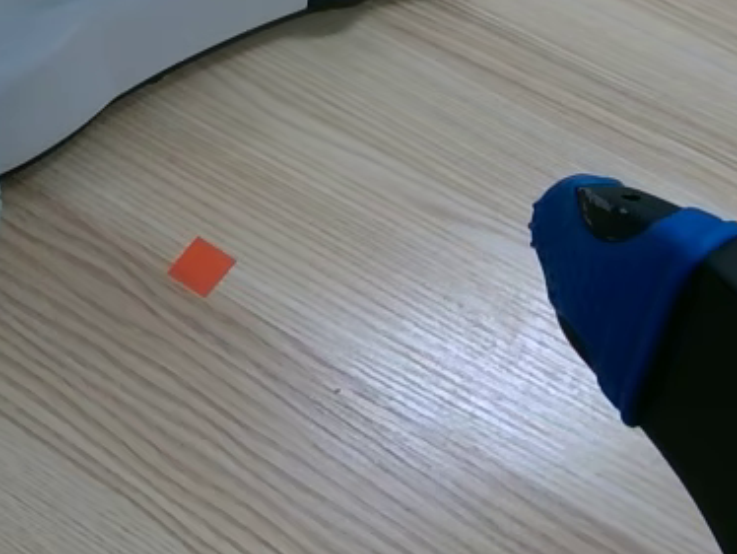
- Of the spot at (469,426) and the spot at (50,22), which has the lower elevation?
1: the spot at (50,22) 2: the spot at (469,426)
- 2
